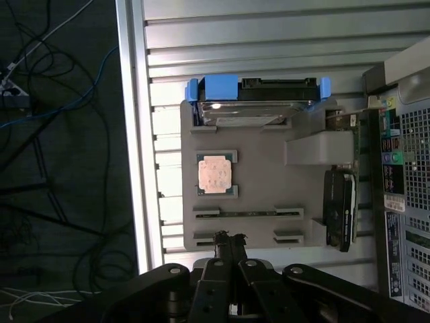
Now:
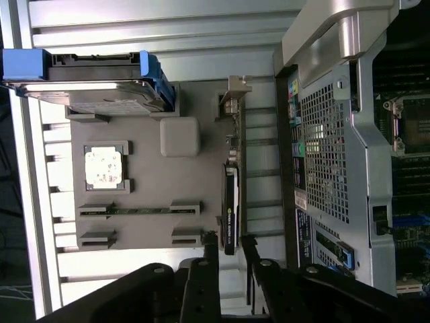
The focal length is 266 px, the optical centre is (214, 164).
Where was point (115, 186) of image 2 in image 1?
[224, 191]
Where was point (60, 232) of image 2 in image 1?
[167, 234]
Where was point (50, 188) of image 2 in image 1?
[158, 193]
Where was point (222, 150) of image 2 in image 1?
hidden
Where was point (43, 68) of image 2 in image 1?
[238, 91]
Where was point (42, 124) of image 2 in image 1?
[153, 135]
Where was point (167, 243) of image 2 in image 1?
[269, 243]
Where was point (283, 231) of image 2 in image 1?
[372, 232]
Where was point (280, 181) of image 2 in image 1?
[370, 186]
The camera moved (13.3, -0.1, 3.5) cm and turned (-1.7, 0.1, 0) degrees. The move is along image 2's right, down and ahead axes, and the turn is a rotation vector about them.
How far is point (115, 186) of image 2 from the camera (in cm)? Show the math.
In image 1: (224, 191)
Lens distortion: small
With the camera's turn undone = (224, 191) rotated by (1.7, -0.1, 0) degrees = (224, 183)
Shift in x = 224 − 115 = 109 px
Pixels from centre = 224 − 214 = 10 px
Depth = (focal length × move right − pixels from centre × move ahead) / shift = (266 × 13.3 − 10 × 3.5) / 109 = (3537.8 − 35) / 109 = 3502.8 / 109 = 32.1 cm
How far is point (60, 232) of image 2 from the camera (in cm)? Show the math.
In image 1: (167, 234)
Lens distortion: small
With the camera's turn undone = (167, 234) rotated by (1.7, -0.1, 0) degrees = (167, 226)
Shift in x = 167 − 60 = 107 px
Pixels from centre = 167 − 214 = -47 px
Depth = (focal length × move right − pixels from centre × move ahead) / shift = (266 × 13.3 − (-47) × 3.5) / 107 = (3537.8 − (-164.5)) / 107 = 3702.3 / 107 = 34.6 cm
